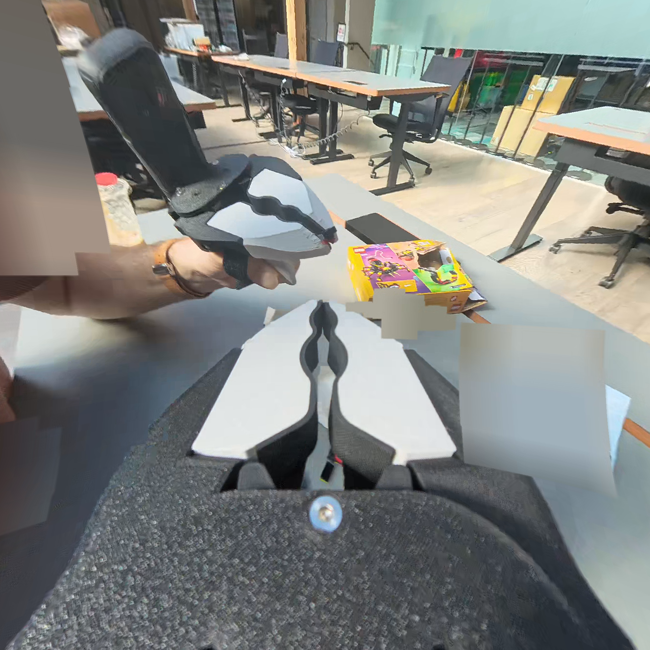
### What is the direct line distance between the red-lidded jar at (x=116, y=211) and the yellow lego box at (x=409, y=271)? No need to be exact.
474 millimetres.

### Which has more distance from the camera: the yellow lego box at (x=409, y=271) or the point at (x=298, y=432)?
The yellow lego box at (x=409, y=271).

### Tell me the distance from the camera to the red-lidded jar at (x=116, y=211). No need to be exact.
432 millimetres.

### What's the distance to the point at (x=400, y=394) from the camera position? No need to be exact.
78 millimetres.

